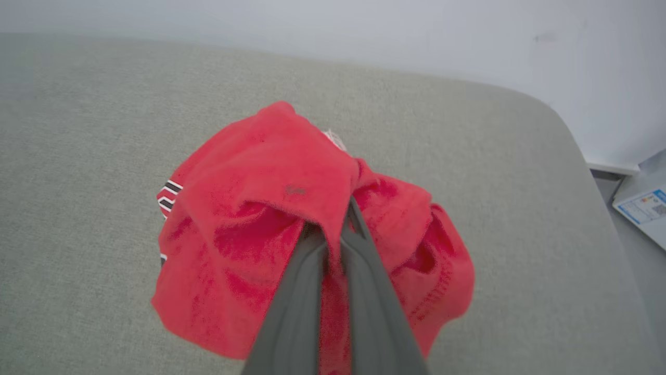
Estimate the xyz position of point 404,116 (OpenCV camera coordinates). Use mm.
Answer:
(92, -85, 319)

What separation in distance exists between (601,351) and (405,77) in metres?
0.372

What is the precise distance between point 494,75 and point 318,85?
40.1 cm

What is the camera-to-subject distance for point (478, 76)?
0.519 m

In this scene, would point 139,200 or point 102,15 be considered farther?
point 102,15

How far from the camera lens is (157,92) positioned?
0.309 metres

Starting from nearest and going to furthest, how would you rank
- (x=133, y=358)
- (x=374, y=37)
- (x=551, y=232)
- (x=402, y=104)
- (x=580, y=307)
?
1. (x=133, y=358)
2. (x=580, y=307)
3. (x=551, y=232)
4. (x=402, y=104)
5. (x=374, y=37)

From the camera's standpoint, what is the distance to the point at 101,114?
0.284 m

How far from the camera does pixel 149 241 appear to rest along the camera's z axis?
21.5 cm

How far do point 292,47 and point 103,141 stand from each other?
0.386 m

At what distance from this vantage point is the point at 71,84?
31.2 cm

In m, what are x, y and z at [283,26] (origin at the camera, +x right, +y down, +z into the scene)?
(-0.092, -0.305, 0.489)

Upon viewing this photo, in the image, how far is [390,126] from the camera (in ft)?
1.006

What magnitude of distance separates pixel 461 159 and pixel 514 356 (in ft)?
0.631

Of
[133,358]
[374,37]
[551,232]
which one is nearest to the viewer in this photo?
[133,358]

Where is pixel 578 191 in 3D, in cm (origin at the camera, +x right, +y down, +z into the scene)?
(29.3, 0.9, 28.8)

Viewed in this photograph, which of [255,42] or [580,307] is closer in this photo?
[580,307]

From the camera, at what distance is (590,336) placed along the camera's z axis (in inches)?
8.09

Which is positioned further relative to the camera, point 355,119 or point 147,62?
point 147,62

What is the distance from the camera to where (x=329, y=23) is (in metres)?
0.473

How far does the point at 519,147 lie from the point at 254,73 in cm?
35.9

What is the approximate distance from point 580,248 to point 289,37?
1.830 ft

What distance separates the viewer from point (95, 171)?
0.245 metres
